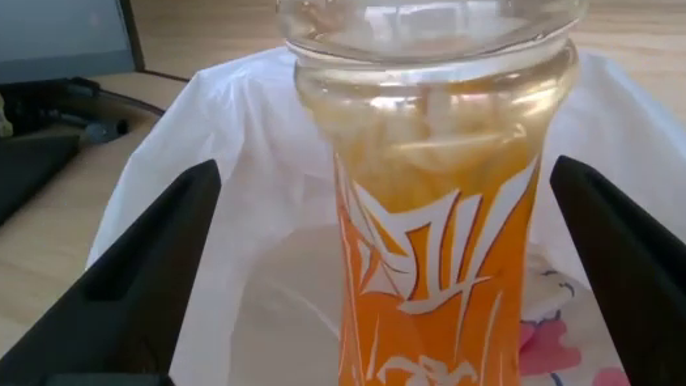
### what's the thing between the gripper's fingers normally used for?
it's a bottle, normally used for holding a drink.

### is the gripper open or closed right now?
it's open

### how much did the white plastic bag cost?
can't tell from the photo

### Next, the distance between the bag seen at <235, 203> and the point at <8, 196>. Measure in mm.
279

